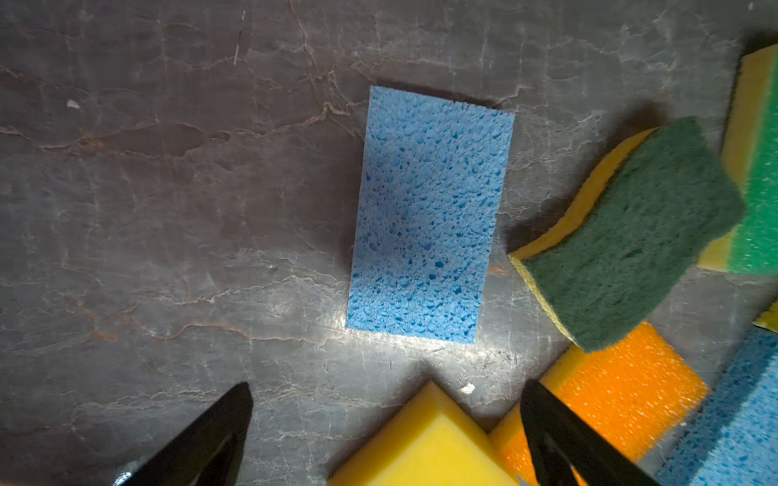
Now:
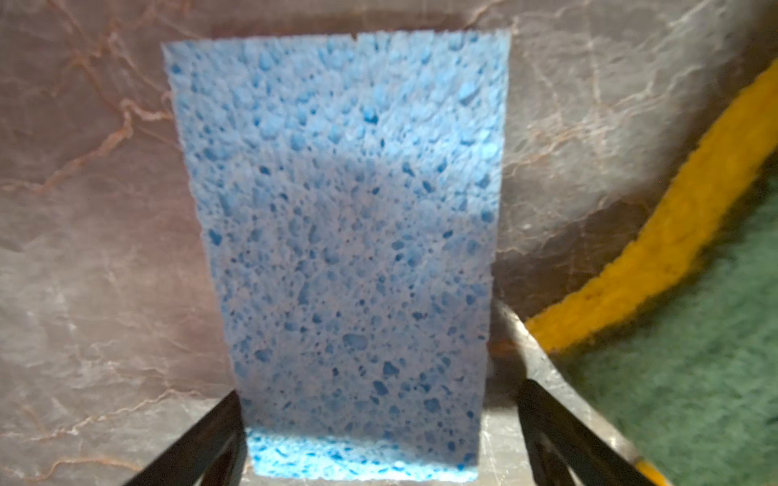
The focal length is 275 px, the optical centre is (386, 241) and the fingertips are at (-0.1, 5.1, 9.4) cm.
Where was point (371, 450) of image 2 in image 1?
[418, 316]
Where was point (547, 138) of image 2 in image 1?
[526, 160]
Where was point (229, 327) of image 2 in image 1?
[360, 226]
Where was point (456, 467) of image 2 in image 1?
[464, 332]
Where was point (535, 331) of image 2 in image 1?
[514, 256]
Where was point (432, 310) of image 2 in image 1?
[466, 232]
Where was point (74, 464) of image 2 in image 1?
[201, 327]
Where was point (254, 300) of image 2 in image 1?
[378, 213]
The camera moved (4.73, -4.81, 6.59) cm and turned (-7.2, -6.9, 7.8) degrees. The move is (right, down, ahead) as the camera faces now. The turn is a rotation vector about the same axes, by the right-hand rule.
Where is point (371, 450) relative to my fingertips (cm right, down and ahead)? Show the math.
In image 1: (418, 316)
Lens distortion: small
With the camera's turn undone = (418, 316) rotated by (7.2, 6.9, -7.8) degrees = (459, 274)
Parallax in y = 274 - 450 = -176 px
Pixels from centre = 274 - 241 = 33 px
Depth = (focal length · move down - pixels from centre · move ahead) / parallax = (275 · (-4.81) - 33 · 6.59) / (-176) = (-1322.75 - 217.47) / (-176) = -1540.22 / (-176) = 8.8 cm
Right of the camera ≈ -0.5 cm
Down from the camera ≈ 6.3 cm
Offset = (right, down, depth) - fingertips = (-0.5, 6.3, 8.8) - (-0.1, 5.1, 9.4) = (-0.4, 1.2, -0.6) cm
Is that point where the fingertips would close? yes
